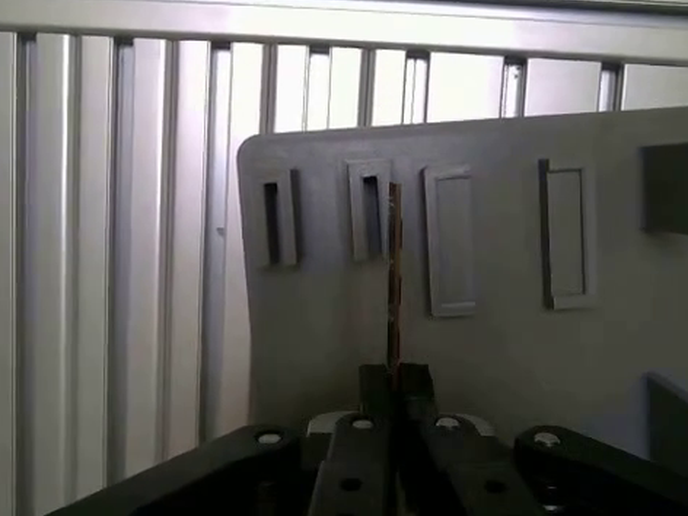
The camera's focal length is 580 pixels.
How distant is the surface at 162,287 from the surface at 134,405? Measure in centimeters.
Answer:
about 5 cm
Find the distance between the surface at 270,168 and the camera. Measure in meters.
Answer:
about 0.22 m
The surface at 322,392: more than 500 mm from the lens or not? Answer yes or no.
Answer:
no
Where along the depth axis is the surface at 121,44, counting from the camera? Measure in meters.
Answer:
about 0.23 m
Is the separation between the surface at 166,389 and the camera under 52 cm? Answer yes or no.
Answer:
yes
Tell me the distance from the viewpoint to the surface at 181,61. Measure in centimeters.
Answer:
about 23 cm
